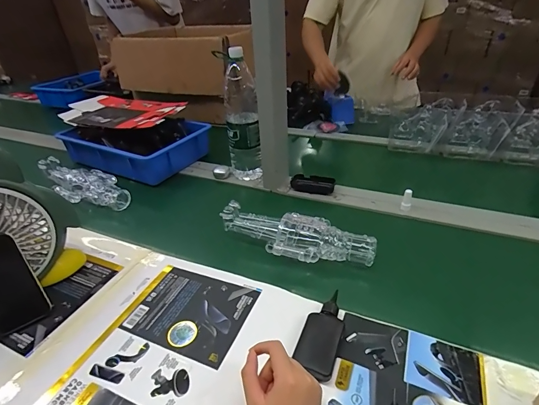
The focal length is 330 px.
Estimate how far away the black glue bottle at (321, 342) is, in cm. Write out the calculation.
Edge pixels: (338, 290), (314, 377)
Physical span ≈ 13.2 cm
Apparent span = √((338 − 314)² + (377 − 290)²) = 90 px
Depth = focal length × physical span ÷ apparent span = 330 × 13.2 ÷ 90 = 48.4 cm
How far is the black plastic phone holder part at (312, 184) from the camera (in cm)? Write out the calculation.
Edge pixels: (290, 182), (334, 187)
Physical span ≈ 11.3 cm
Apparent span = √((334 − 290)² + (187 − 182)²) = 44 px
Depth = focal length × physical span ÷ apparent span = 330 × 11.3 ÷ 44 = 84.8 cm
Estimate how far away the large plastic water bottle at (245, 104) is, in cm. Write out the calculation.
Edge pixels: (236, 45), (248, 180)
Physical span ≈ 34.6 cm
Apparent span = √((248 − 236)² + (180 − 45)²) = 136 px
Depth = focal length × physical span ÷ apparent span = 330 × 34.6 ÷ 136 = 84.0 cm
